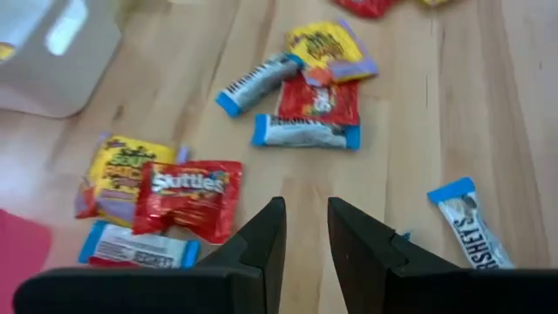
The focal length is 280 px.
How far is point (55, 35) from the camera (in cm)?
23.0
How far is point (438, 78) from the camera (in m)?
0.275
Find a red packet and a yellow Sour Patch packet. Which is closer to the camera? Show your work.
Red packet: at (326, 105), depth ≈ 25.1 cm
Yellow Sour Patch packet: at (324, 42), depth ≈ 28.6 cm
Comparison: 25.1 < 28.6
Closer to the camera: red packet
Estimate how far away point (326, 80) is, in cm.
26.3
